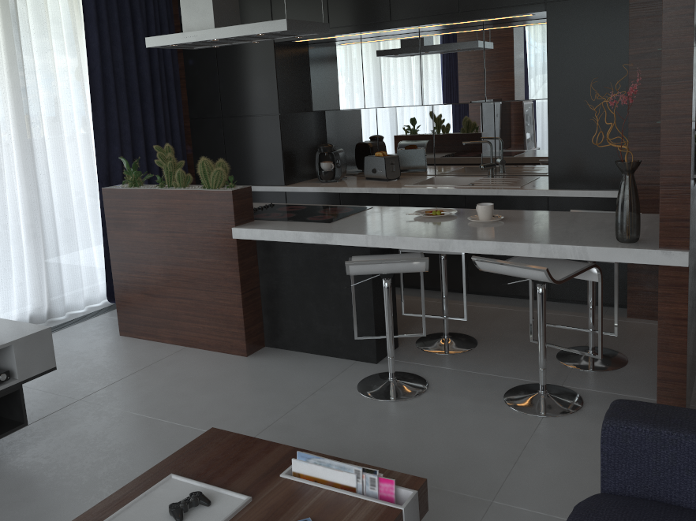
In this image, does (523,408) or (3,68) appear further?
(3,68)

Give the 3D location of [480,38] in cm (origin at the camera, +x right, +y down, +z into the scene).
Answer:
(95, -159, 491)

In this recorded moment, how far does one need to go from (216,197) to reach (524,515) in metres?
2.30

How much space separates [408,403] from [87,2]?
366 cm

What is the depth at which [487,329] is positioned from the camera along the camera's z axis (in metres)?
4.23

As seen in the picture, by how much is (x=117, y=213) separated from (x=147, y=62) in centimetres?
168

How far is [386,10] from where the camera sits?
471 centimetres

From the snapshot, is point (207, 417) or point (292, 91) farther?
point (292, 91)

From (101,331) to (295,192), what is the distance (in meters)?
1.77

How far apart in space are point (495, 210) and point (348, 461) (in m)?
2.05

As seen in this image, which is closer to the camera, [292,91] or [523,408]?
[523,408]

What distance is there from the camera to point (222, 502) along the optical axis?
1.99 meters

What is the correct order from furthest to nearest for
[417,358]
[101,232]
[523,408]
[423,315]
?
1. [101,232]
2. [417,358]
3. [423,315]
4. [523,408]

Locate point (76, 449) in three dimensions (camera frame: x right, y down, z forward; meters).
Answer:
(-1.18, 0.82, 3.07)

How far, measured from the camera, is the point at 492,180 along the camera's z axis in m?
4.98

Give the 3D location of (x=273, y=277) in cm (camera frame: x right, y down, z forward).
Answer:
(-43, 10, 402)

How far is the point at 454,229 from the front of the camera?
134 inches

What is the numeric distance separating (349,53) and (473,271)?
6.62 feet

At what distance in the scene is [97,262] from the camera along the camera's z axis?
5256mm

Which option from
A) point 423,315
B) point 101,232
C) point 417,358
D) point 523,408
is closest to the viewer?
point 523,408

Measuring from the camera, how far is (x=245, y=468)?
216 cm

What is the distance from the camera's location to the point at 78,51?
191 inches

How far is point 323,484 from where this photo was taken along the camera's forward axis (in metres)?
2.07
